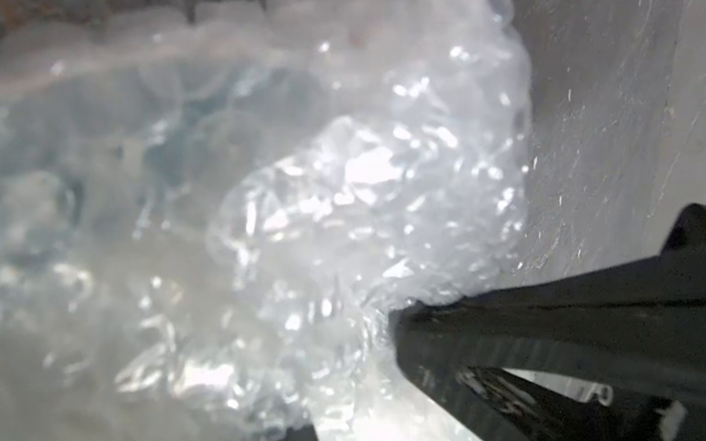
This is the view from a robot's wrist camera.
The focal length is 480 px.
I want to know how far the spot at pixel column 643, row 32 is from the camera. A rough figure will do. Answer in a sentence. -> From the lens, the spot at pixel column 643, row 32 is about 15 inches away.
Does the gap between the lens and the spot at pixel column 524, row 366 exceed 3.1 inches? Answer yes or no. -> Yes.
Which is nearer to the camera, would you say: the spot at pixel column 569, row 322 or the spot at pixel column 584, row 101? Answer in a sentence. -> In the comparison between the spot at pixel column 569, row 322 and the spot at pixel column 584, row 101, the closer to the camera is the spot at pixel column 569, row 322.
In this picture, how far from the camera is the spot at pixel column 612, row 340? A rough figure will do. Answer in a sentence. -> The distance between the lens and the spot at pixel column 612, row 340 is 4 inches.
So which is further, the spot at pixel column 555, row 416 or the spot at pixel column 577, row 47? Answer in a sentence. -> In terms of distance to the camera, between the spot at pixel column 555, row 416 and the spot at pixel column 577, row 47 the larger belongs to the spot at pixel column 577, row 47.
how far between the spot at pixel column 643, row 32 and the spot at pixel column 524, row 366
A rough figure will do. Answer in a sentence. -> The vector from the spot at pixel column 643, row 32 to the spot at pixel column 524, row 366 has a length of 14 inches.
